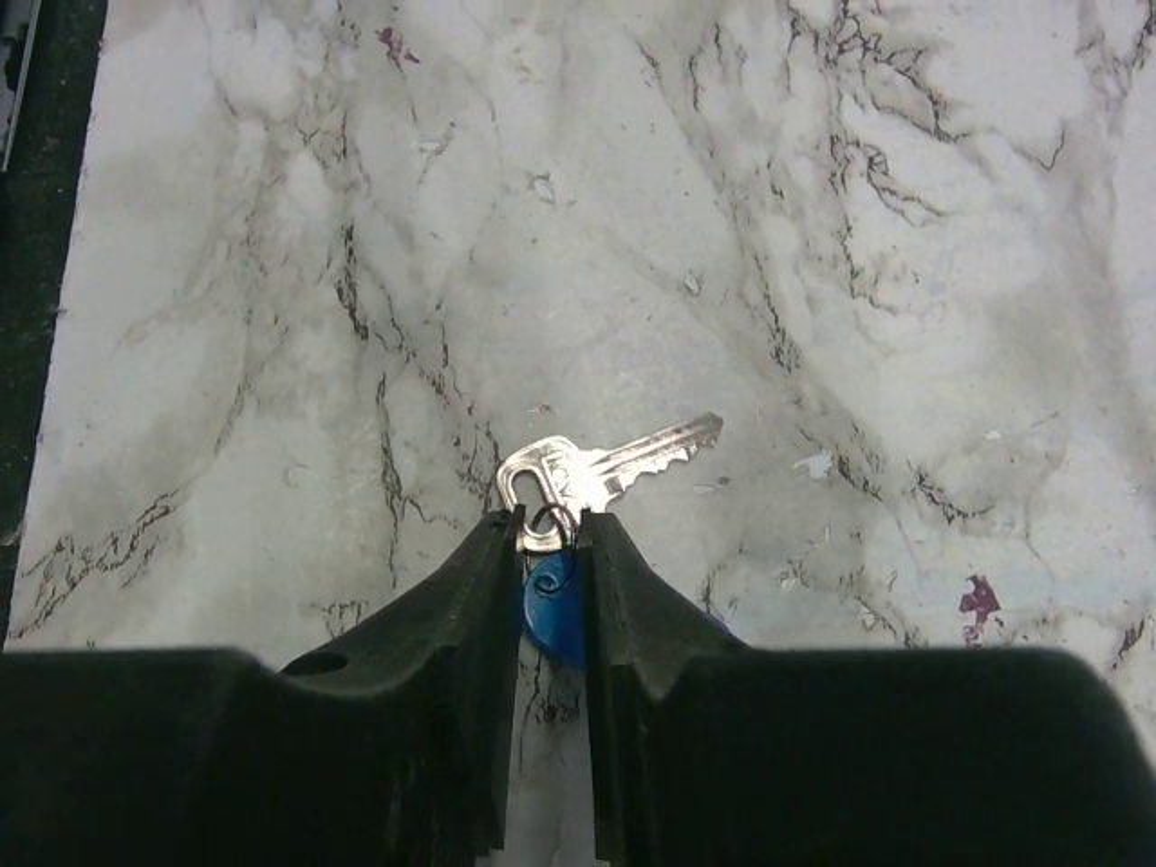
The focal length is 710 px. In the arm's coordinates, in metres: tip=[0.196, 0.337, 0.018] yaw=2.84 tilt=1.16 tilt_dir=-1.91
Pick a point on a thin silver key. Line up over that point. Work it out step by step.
Thin silver key: pixel (575, 477)
Spot straight below the gripper: (554, 535)
Offset right in the picture: about 0.004 m
Offset up in the picture: about 0.013 m
Picture right, in the arm's axes = (cos(yaw), sin(yaw)) = (cos(2.84), sin(2.84)) = (-0.955, 0.297)
Picture up, in the arm's axes = (-sin(yaw), cos(yaw)) = (-0.297, -0.955)
Move = offset right * picture right + offset up * picture up = 0.004 * (-0.955, 0.297) + 0.013 * (-0.297, -0.955) = (-0.008, -0.011) m
Target = tip + move = (0.196, 0.337) + (-0.008, -0.011) = (0.188, 0.326) m
Length of the move = sqrt((-0.008)^2 + (-0.011)^2) = 0.014 m
Lined up before the move (within 0.02 m)? 0.014 < 0.02, so yes
